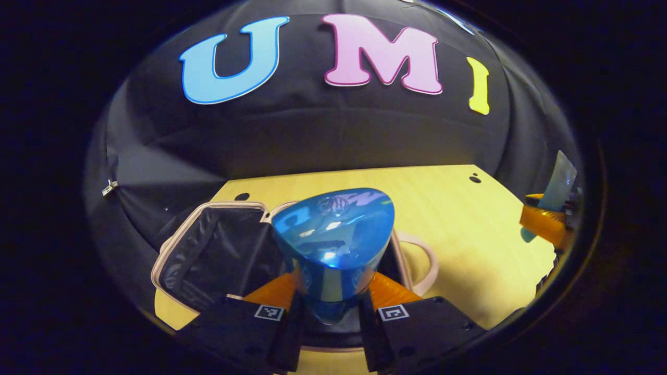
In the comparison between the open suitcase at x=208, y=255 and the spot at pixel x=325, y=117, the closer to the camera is the open suitcase at x=208, y=255.
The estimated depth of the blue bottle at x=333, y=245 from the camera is 62 mm.
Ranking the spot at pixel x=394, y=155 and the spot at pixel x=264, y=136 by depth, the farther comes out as the spot at pixel x=394, y=155.
